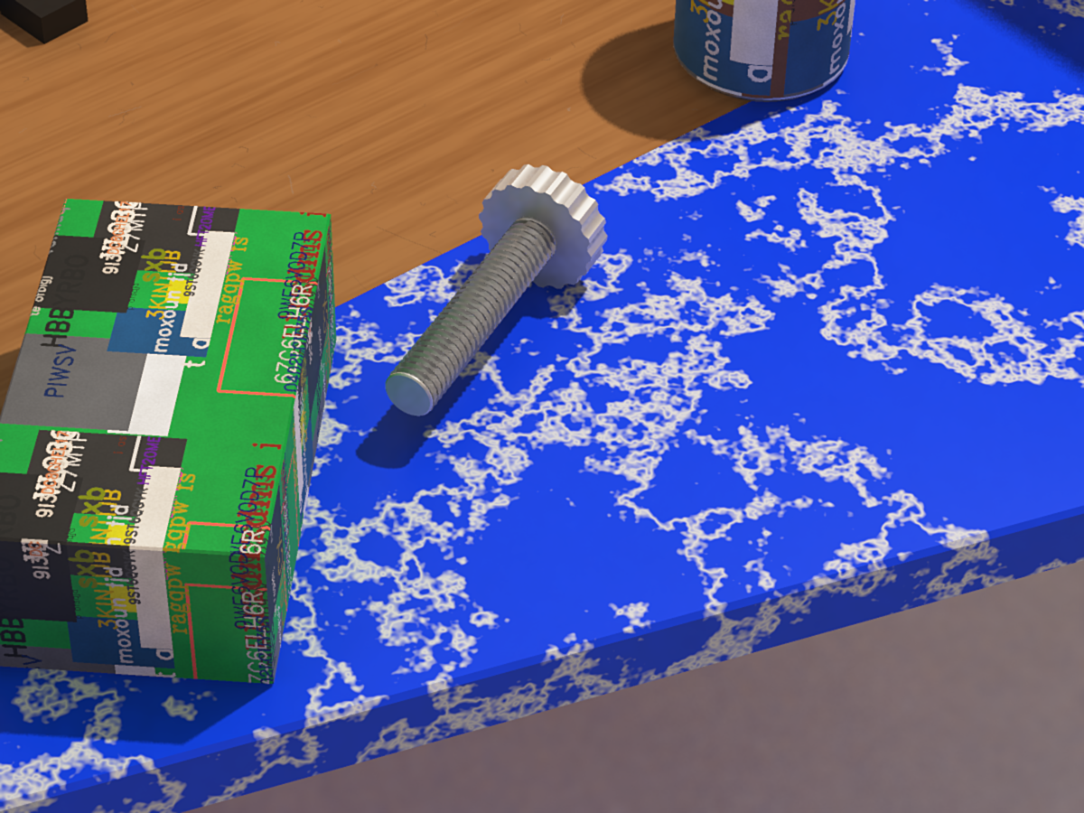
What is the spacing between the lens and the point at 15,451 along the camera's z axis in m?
0.976

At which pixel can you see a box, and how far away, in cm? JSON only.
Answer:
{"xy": [163, 440], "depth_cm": 98.1}

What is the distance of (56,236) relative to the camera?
1055 millimetres

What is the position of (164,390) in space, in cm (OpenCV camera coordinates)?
(-12.8, -0.5, 99.8)

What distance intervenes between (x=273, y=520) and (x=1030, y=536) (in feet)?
0.909

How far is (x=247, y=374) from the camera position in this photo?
100.5cm

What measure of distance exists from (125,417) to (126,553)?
6.0 cm

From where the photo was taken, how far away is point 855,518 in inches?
41.25

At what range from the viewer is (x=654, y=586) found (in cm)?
102.2

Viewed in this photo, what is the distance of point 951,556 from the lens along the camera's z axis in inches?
41.05

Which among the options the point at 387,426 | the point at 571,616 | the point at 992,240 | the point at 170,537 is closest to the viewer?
the point at 170,537

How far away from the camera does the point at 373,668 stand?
993 millimetres

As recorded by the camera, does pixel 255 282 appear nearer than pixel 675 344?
Yes

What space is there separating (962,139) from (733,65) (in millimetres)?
98

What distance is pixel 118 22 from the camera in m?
1.254

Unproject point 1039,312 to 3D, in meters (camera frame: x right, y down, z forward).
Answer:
(0.190, -0.036, 1.129)

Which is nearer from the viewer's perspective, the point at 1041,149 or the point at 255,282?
the point at 255,282

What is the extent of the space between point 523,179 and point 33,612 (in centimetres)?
26.3
